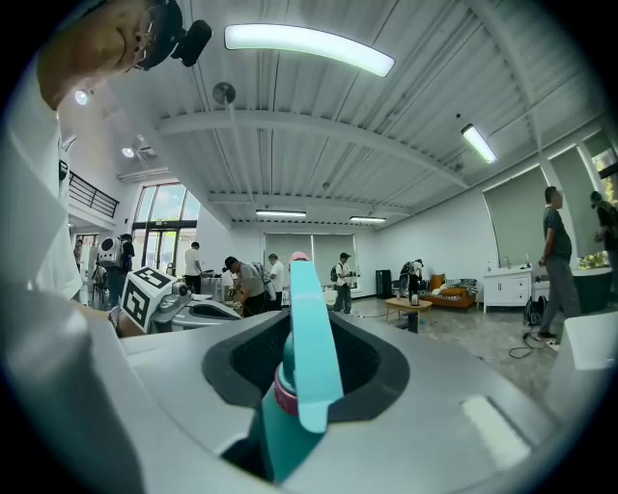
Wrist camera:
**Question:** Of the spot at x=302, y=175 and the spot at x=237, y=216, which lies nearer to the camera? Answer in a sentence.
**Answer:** Comparing how far the spot at x=302, y=175 and the spot at x=237, y=216 are from the camera, the nearer is the spot at x=302, y=175.

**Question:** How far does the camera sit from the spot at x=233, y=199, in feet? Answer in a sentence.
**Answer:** The spot at x=233, y=199 lies at roughly 9.7 feet from the camera.

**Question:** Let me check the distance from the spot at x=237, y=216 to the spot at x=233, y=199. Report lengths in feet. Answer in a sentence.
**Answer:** The actual distance between the spot at x=237, y=216 and the spot at x=233, y=199 is close to 5.2 feet.

